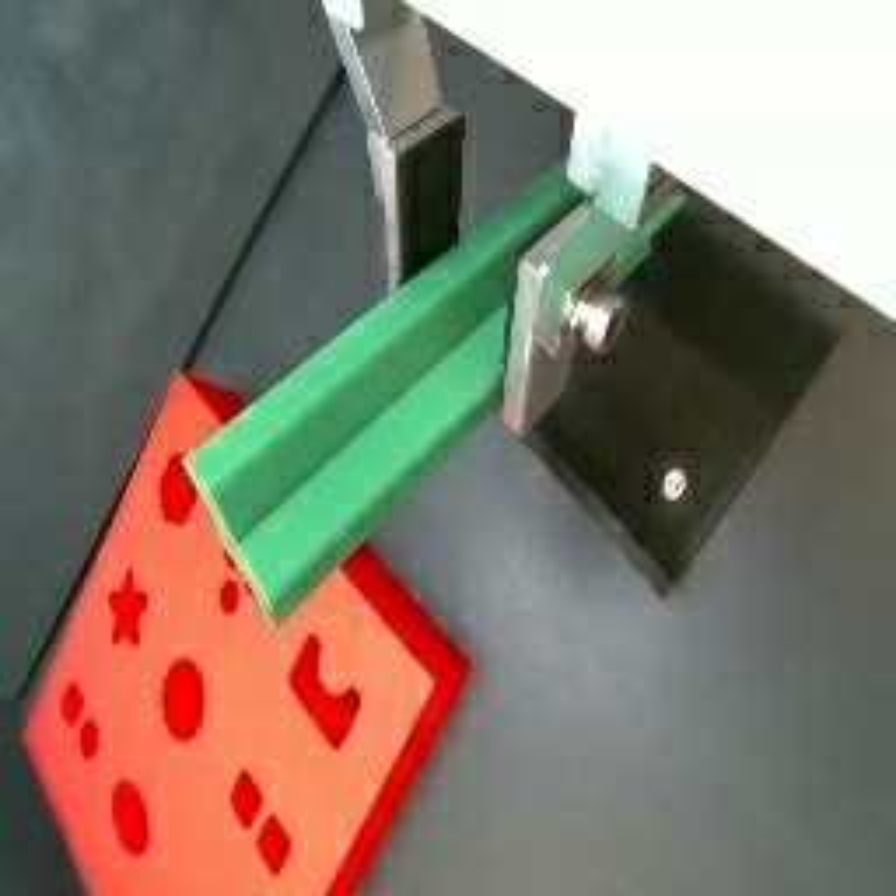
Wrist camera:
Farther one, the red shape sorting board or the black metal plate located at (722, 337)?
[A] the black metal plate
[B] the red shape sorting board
[B]
